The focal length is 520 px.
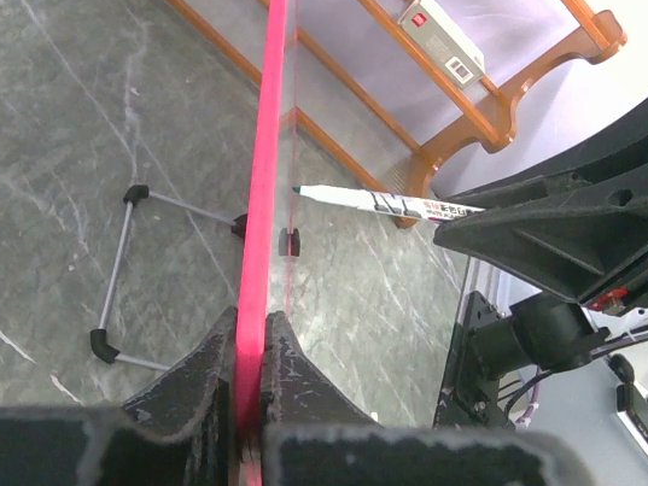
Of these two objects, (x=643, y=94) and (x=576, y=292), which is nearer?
(x=576, y=292)

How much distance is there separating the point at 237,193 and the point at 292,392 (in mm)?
440

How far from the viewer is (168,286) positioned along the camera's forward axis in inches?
15.96

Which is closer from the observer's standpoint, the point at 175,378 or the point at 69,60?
the point at 175,378

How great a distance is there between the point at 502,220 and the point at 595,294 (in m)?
0.06

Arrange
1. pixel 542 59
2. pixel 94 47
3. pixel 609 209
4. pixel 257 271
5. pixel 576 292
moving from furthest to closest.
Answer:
pixel 542 59 > pixel 94 47 > pixel 576 292 > pixel 609 209 > pixel 257 271

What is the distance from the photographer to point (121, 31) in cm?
50.6

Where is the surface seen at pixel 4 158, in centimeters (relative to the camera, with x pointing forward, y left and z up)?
(35.8, 23.2, 6.1)

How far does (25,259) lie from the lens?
335 mm

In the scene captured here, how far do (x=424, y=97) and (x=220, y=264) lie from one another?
39.1 centimetres

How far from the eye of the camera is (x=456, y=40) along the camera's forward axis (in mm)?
597

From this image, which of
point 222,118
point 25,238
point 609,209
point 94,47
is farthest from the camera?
point 222,118

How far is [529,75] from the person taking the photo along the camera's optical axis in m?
0.68

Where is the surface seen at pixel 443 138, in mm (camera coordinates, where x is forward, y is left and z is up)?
(714, -157, 139)

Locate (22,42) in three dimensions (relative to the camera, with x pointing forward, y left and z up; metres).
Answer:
(0.417, 0.253, 0.168)

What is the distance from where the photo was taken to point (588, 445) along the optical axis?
29.94 inches

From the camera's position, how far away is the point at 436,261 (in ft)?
2.37

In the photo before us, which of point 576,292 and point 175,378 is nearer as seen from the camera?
point 175,378

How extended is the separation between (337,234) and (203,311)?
221 millimetres

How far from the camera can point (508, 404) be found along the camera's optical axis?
2.170 feet

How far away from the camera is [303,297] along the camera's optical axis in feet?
1.67

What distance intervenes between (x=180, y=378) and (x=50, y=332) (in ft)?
0.93

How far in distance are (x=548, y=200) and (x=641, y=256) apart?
0.05 meters
